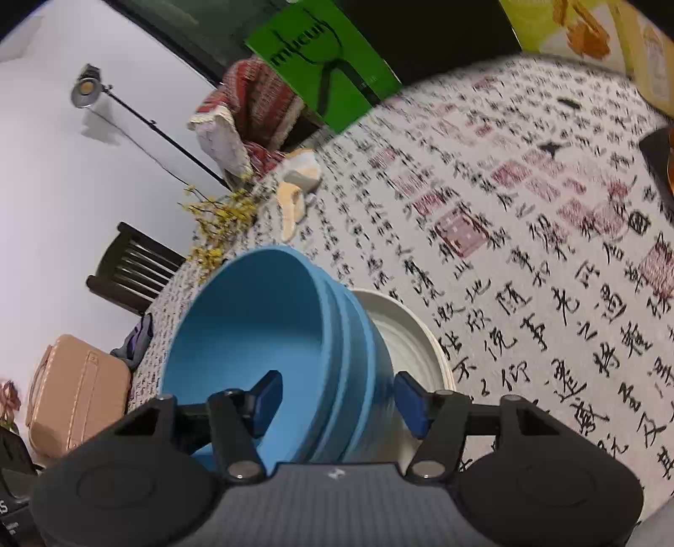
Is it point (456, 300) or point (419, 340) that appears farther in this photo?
point (456, 300)

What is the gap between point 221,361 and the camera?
19.4 cm

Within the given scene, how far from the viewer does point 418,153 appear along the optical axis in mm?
374

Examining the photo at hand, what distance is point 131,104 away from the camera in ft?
4.13

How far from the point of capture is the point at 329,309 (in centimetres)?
11.2

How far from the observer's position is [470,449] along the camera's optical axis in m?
0.18

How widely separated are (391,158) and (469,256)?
227 mm

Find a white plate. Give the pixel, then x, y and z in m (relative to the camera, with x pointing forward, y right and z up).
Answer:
(404, 336), at (0.226, 0.049, -0.024)

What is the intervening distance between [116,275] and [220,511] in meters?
1.24

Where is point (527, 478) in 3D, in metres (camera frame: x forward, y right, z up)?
(0.047, 0.038, -0.035)

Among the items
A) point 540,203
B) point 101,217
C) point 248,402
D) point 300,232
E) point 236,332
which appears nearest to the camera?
point 248,402

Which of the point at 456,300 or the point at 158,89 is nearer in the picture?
the point at 456,300

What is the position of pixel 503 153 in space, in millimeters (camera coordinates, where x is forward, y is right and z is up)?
(280, 182, 165)

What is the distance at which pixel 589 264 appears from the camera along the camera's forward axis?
7.00 inches

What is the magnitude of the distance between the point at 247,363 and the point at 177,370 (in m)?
0.05

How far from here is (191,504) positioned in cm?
4.2

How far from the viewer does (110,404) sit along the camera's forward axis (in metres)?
0.59

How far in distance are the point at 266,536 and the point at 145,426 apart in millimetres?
56
